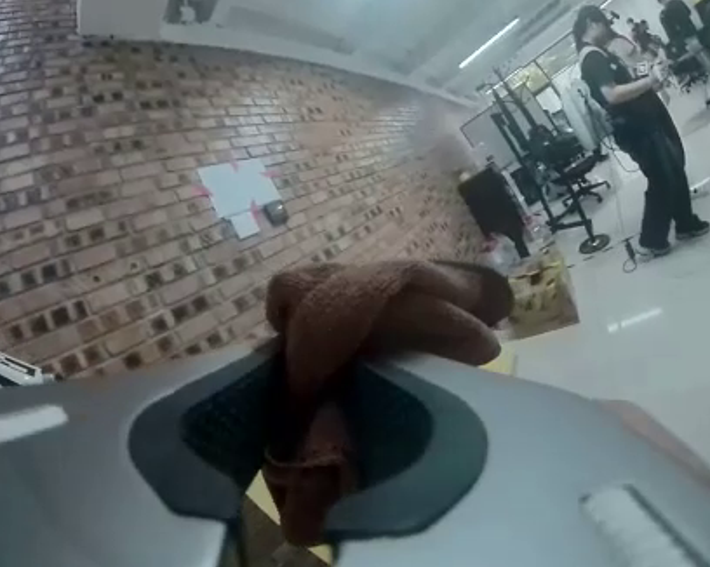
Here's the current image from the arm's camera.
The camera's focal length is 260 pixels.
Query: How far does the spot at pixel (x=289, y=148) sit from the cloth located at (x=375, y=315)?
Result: 49.2 inches
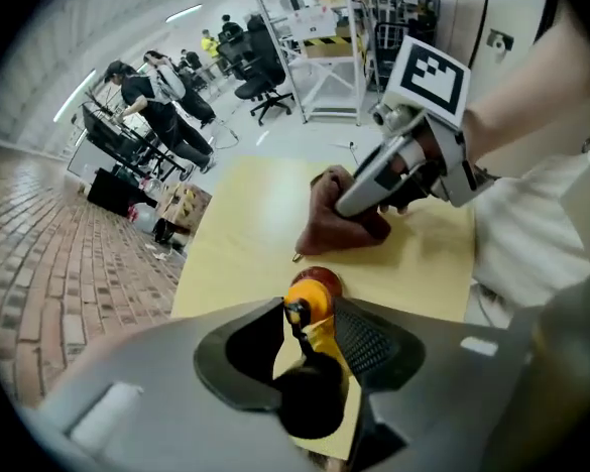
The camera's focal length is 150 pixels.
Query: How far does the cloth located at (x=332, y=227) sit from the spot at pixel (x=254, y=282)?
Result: 7.5 inches
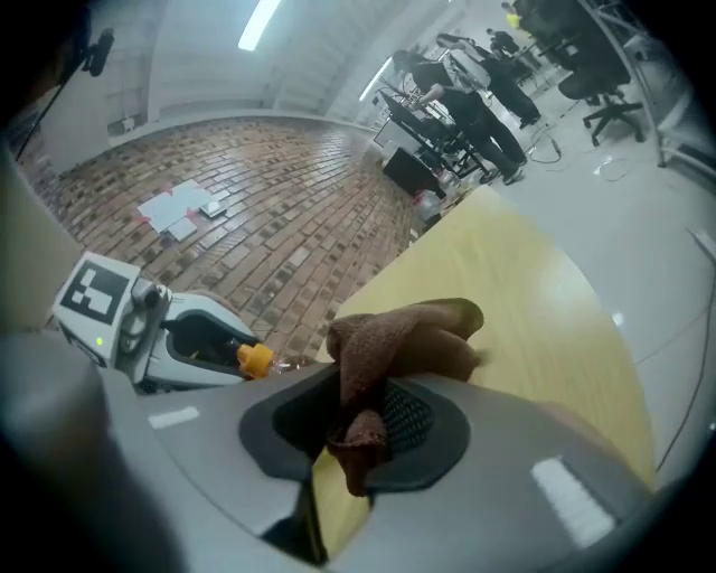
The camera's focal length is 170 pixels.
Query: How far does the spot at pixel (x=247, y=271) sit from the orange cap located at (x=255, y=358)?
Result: 19.6 inches
